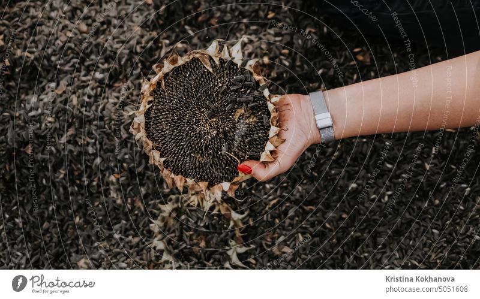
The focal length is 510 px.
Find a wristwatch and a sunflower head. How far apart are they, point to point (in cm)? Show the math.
Wristwatch: pixel (322, 117), depth ~ 57.0 cm
Sunflower head: pixel (207, 120), depth ~ 50.7 cm
Gap in the image plane ~ 12.4 cm
Depth gap = 57.0 - 50.7 = 6.3 cm
Distance = sqrt(gap in the image plane**2 + depth gap**2) = sqrt(12.4**2 + 6.3**2) = 13.9 cm
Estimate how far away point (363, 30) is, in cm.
61.9
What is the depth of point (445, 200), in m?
0.634
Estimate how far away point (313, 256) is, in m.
0.635
